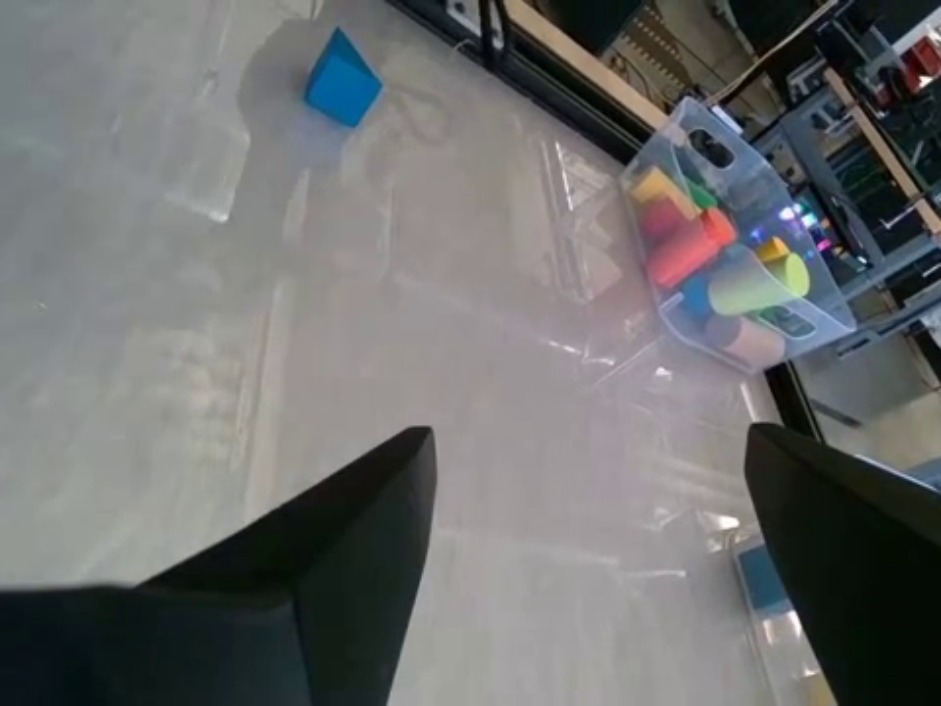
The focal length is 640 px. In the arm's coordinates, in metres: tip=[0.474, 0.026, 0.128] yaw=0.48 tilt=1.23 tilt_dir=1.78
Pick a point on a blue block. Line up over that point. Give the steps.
Blue block: at (344, 85)
Going straight down, the gripper lands at: (288, 667)
Error right in the picture ~ -0.058 m (measured parallel to the ground, though from here the point appears right of the landing spot)
Error up in the picture ~ 0.252 m
Picture right, in the arm's axes = (cos(yaw), sin(yaw)) = (cos(0.48), sin(0.48)) = (0.887, 0.462)
Picture up, in the arm's axes = (-sin(yaw), cos(yaw)) = (-0.462, 0.887)
Move = error right * picture right + error up * picture up = -0.058 * (0.887, 0.462) + 0.252 * (-0.462, 0.887) = (-0.168, 0.197) m
Target = tip + move = (0.474, 0.026) + (-0.168, 0.197) = (0.306, 0.223) m
Distance to move = sqrt((-0.168)**2 + 0.197**2) = 0.259 m
Already lined up (within 0.02 m)? 0.259 >= 0.02, so no
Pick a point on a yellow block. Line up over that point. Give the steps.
Yellow block: at (653, 187)
Going straight down, the gripper lands at: (288, 667)
Error right in the picture ~ 0.173 m
Error up in the picture ~ 0.380 m
Picture right, in the arm's axes = (cos(yaw), sin(yaw)) = (cos(0.48), sin(0.48)) = (0.887, 0.462)
Picture up, in the arm's axes = (-sin(yaw), cos(yaw)) = (-0.462, 0.887)
Move = error right * picture right + error up * picture up = 0.173 * (0.887, 0.462) + 0.380 * (-0.462, 0.887) = (-0.022, 0.417) m
Target = tip + move = (0.474, 0.026) + (-0.022, 0.417) = (0.452, 0.443) m
Distance to move = sqrt((-0.022)**2 + 0.417**2) = 0.418 m
Already lined up (within 0.02 m)? 0.418 >= 0.02, so no
